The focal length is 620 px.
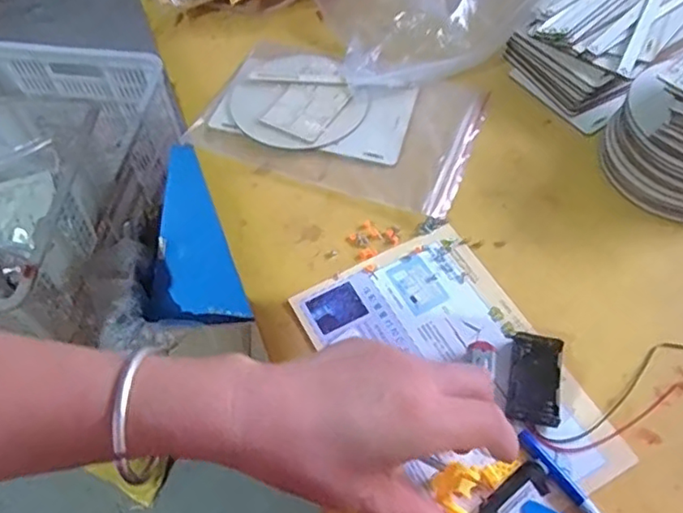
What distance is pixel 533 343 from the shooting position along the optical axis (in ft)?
1.350

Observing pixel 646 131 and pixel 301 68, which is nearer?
pixel 646 131

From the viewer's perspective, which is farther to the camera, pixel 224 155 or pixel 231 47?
pixel 231 47

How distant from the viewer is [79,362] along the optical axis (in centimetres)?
32.4

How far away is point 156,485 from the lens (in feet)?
3.690

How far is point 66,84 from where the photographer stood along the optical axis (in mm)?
1348

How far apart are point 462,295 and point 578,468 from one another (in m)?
0.135

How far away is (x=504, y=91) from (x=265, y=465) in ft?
1.338

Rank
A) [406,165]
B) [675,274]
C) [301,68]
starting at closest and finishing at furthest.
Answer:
[675,274]
[406,165]
[301,68]

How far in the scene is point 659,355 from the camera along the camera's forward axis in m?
0.414

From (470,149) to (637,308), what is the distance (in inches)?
7.13

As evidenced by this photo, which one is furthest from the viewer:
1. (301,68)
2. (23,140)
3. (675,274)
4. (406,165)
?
(23,140)

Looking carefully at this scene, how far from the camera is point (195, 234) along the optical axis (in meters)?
0.949

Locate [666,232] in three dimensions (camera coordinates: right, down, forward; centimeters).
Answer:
(24.8, -1.8, 46.9)

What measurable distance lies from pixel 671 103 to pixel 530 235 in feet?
0.451

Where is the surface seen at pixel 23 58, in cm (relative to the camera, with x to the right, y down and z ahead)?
(-66.3, -41.4, 128.4)

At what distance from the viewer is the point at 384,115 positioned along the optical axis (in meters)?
0.541

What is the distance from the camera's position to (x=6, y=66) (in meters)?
1.288

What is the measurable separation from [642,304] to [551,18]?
0.267 metres

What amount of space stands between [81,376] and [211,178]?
0.242 m

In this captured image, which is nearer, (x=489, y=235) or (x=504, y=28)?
(x=489, y=235)

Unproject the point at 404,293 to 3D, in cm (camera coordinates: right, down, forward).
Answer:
(4.6, 2.7, 44.8)

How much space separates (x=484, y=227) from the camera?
0.475m
